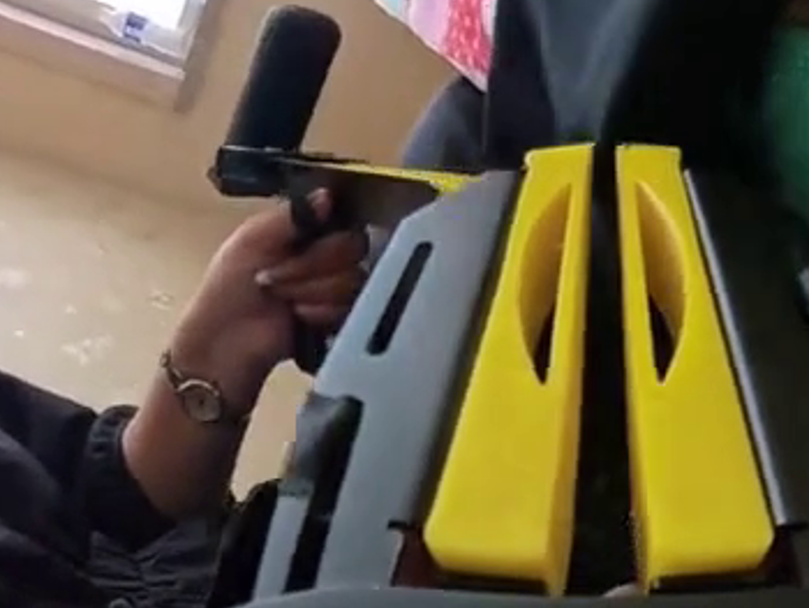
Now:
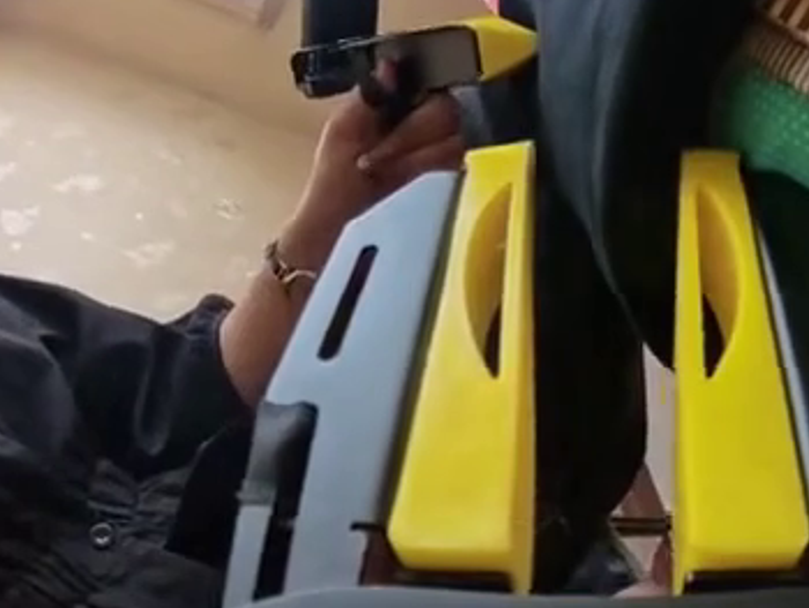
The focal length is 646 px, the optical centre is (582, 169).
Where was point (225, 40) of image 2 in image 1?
[140, 129]
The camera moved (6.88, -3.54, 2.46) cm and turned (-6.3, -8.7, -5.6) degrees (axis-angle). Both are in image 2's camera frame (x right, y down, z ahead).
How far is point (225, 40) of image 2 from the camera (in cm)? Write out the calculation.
Same point in image 1: (140, 129)
Lens distortion: too large to triangulate
Depth: about 180.1 cm
